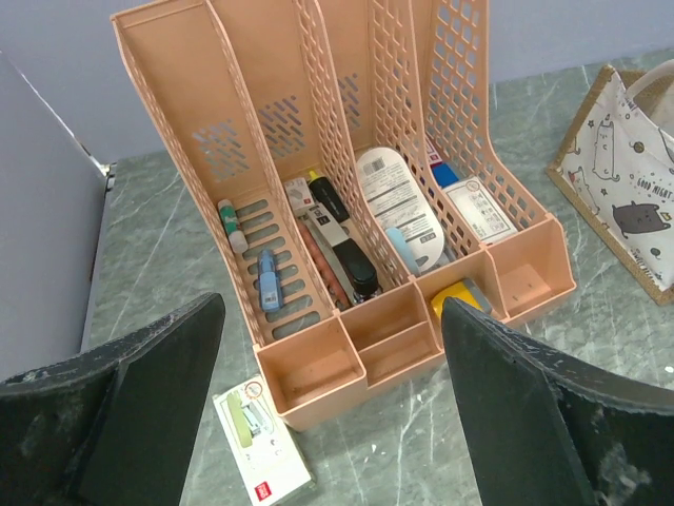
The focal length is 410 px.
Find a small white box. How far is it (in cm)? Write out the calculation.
Position in the image: (272, 468)
Edge pixels: (234, 456), (288, 429)
Apparent size = √((288 - 234)² + (456 - 429)²) = 60 px
Actual size ≈ 5.4 cm
Distance = focal length × actual size / apparent size = 410 × 5.4 / 60 = 36.9 cm
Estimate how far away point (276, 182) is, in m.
0.430
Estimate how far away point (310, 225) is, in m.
0.536
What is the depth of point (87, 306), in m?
0.523
